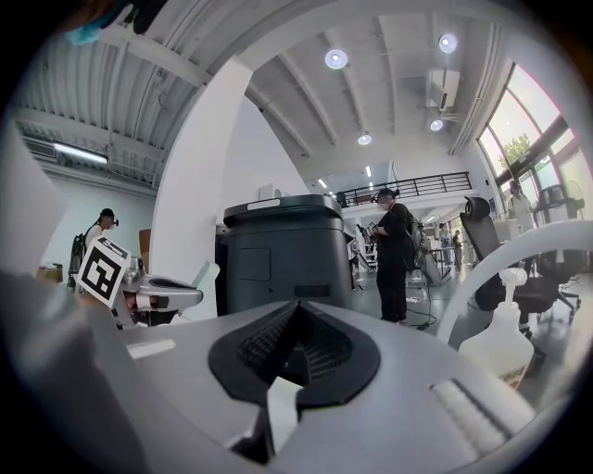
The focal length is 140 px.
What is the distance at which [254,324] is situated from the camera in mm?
70

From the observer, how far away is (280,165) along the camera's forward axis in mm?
2661

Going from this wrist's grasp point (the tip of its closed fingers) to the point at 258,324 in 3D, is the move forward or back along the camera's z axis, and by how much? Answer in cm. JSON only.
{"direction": "back", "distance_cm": 3.6}

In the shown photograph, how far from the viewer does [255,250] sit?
1.708 feet

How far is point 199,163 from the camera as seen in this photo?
1.582 ft

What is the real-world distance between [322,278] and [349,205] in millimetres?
5928

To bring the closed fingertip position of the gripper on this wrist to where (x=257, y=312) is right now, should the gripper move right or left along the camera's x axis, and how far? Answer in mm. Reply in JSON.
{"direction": "left", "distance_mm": 22}

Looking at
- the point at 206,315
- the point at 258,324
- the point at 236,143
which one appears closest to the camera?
the point at 258,324

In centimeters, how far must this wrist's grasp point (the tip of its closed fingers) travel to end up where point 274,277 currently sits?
39.6

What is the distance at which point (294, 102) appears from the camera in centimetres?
375.5

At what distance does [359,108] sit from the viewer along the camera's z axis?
3660 mm

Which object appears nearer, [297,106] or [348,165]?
[297,106]

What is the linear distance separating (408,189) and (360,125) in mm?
2998

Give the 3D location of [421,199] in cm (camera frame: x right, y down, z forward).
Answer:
(439.3, -118.8, 406.0)

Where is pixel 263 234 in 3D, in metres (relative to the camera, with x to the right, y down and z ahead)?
(-0.138, 0.009, 0.521)

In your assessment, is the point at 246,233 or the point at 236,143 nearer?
the point at 246,233

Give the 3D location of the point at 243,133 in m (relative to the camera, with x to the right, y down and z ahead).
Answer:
(-0.879, -1.532, 1.820)

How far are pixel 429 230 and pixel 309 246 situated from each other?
5.977 metres

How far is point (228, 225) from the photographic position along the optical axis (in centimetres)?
59.5

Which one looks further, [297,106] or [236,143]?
[297,106]

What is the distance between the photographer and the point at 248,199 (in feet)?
5.979

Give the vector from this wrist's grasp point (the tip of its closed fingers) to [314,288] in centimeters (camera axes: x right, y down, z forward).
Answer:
(5.6, 13.5, 33.9)

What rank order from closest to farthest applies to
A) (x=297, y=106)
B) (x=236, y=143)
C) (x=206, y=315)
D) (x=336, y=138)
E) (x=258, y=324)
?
(x=258, y=324) < (x=206, y=315) < (x=236, y=143) < (x=297, y=106) < (x=336, y=138)

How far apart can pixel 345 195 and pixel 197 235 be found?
6162 mm

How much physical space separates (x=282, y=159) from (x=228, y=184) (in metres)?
1.629

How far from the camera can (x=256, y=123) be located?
2.120 m

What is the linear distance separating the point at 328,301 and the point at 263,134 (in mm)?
2880
